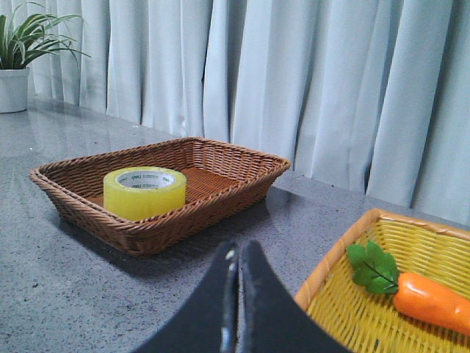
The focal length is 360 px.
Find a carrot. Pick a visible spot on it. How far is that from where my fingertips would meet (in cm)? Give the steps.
Where the fingertips would meet: at (239, 266), depth ≈ 11.7 cm
Carrot: at (421, 298), depth ≈ 33.3 cm
Forward = object depth - fingertip depth = 33.3 - 11.7 = 21.6 cm
Right of the fingertips ≈ 16.8 cm
Down from the fingertips ≈ 8.7 cm
Distance = √(forward² + right² + down²) = √(21.6² + 16.8² + 8.7²) = 28.7 cm
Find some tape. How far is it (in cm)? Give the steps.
Pixel: (139, 193)
Edges: (103, 193), (185, 193)
Span in the image = 185 - 103 = 82 px
Real span ≈ 10.4 cm
Distance from the camera = focal length · real span / span in the image = 360 · 10.4 / 82 = 45.7 cm
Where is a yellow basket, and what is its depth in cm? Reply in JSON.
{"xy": [363, 320], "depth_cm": 33.7}
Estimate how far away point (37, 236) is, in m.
0.456
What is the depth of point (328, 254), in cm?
33.7
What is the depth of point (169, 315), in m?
0.341
